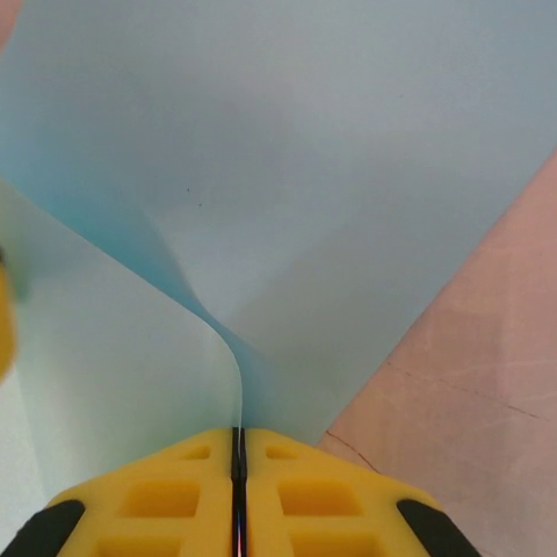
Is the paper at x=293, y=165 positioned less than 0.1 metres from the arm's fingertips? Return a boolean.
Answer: true
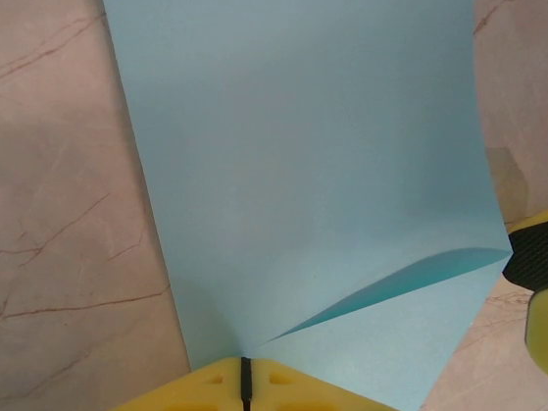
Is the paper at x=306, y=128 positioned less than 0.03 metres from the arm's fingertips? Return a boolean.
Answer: false
